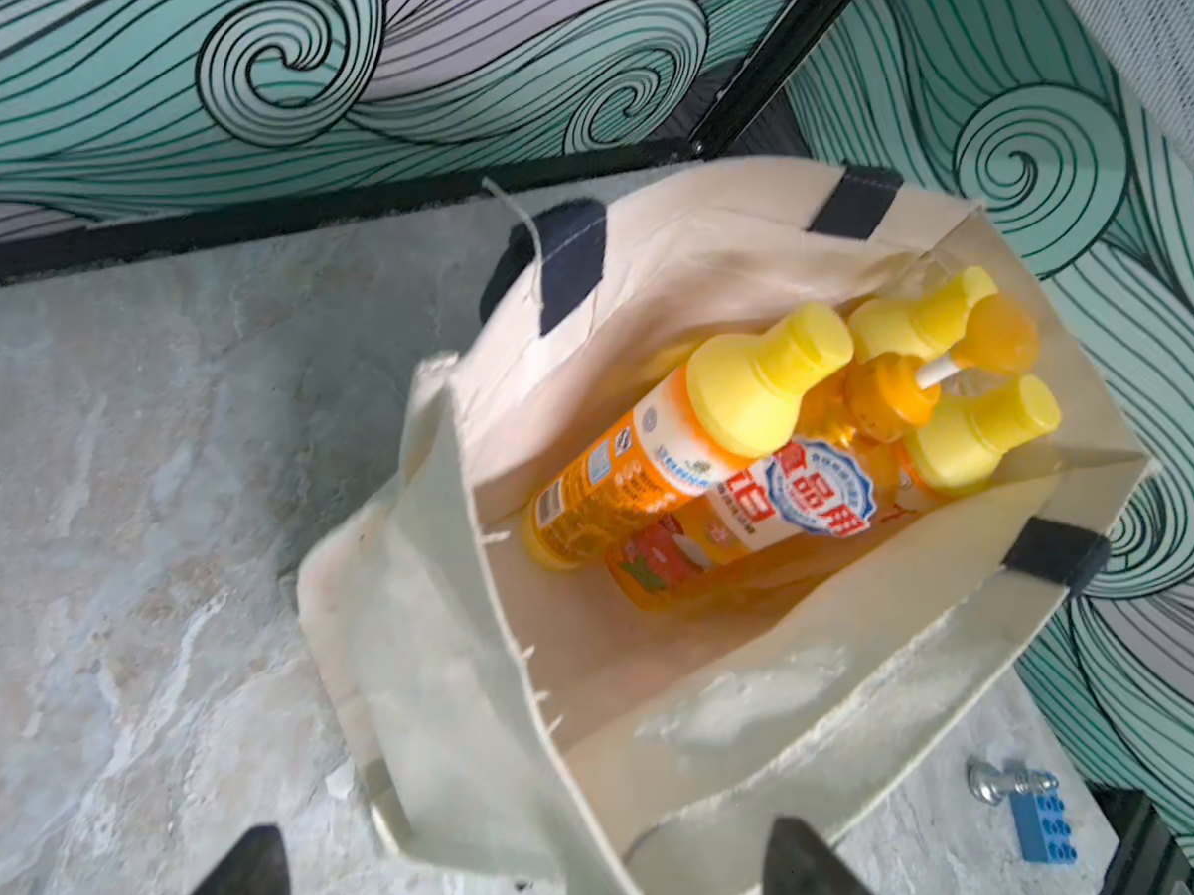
Query: Working right-to-left across the frame, which of the yellow bottle at [712, 420] and the yellow cap at [977, 429] gets handled last, the yellow cap at [977, 429] or the yellow bottle at [712, 420]?
Result: the yellow bottle
Query: In the image, which direction should the yellow bottle at [712, 420] be nudged to increase its distance from the yellow cap at [977, 429], left or right?
Result: left
